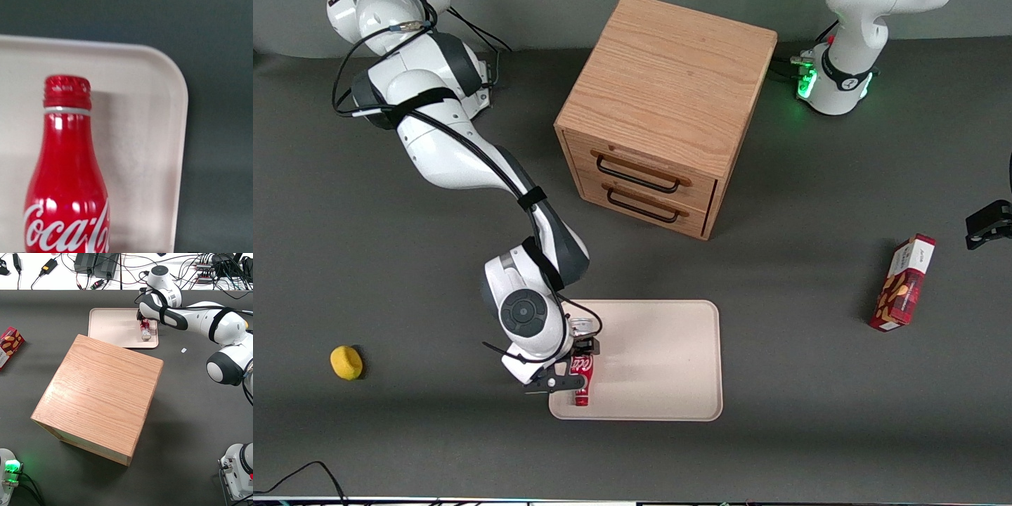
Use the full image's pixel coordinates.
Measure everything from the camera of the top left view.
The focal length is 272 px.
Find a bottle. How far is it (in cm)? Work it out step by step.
Position in the image: (67, 207)
Endpoints: (24, 204), (107, 204)
Apparent span = 107 − 24 = 83 px
True span ≈ 4.4 cm
Distance = focal length × true span ÷ apparent span = 272 × 4.4 ÷ 83 = 14.4 cm
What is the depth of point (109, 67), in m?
0.194
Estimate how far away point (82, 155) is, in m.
0.146
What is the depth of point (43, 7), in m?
0.189
